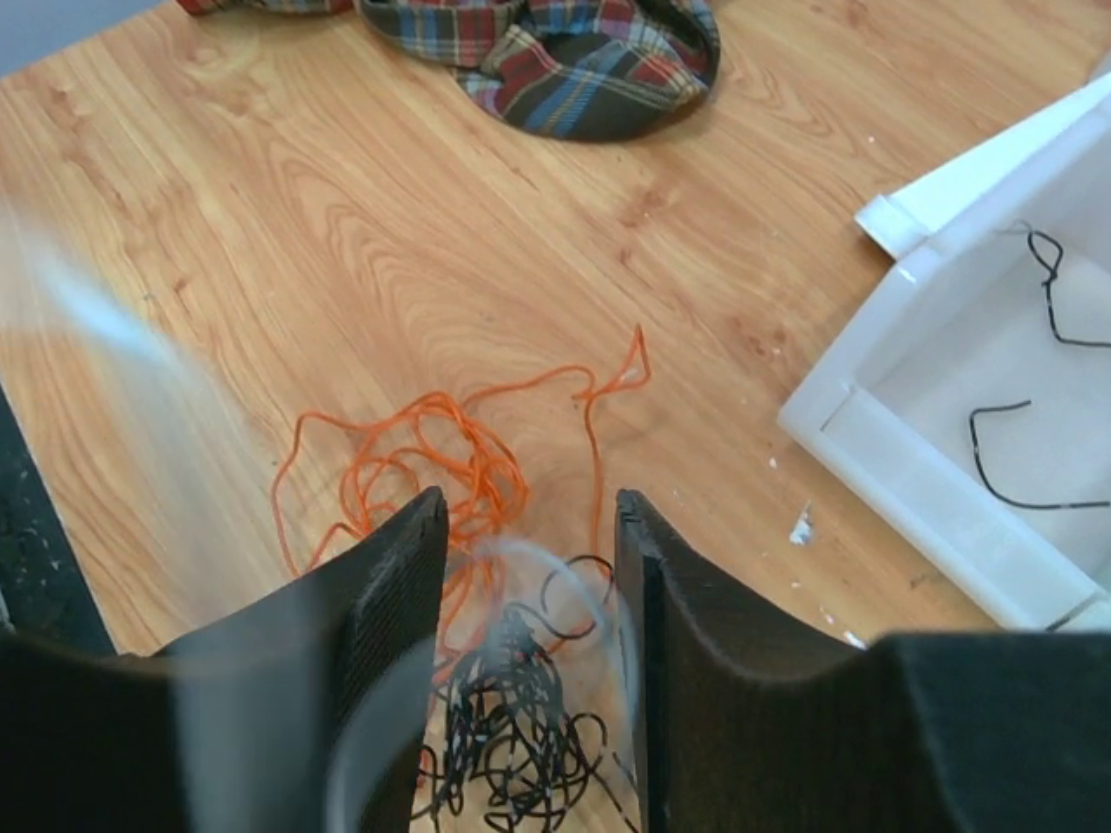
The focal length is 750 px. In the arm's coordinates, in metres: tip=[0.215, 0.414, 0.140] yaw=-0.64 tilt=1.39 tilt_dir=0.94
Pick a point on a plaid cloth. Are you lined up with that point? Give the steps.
Plaid cloth: at (582, 68)
Where the gripper would land if it went straight down: (567, 650)
Gap right in the image ≈ 0.010 m
Gap up in the image ≈ 0.277 m
Image right, in the arm's axes = (cos(yaw), sin(yaw)) = (cos(-0.64), sin(-0.64)) = (0.802, -0.597)
Image up, in the arm's axes = (-sin(yaw), cos(yaw)) = (0.597, 0.802)
Move = gap right · image right + gap up · image up = 0.010 · (0.802, -0.597) + 0.277 · (0.597, 0.802) = (0.173, 0.216) m
Target = tip + move = (0.215, 0.414) + (0.173, 0.216) = (0.388, 0.630) m
Distance to move = √(0.173² + 0.216²) = 0.277 m
Lined up (within 0.02 m)? 0.277 ≥ 0.02, so no
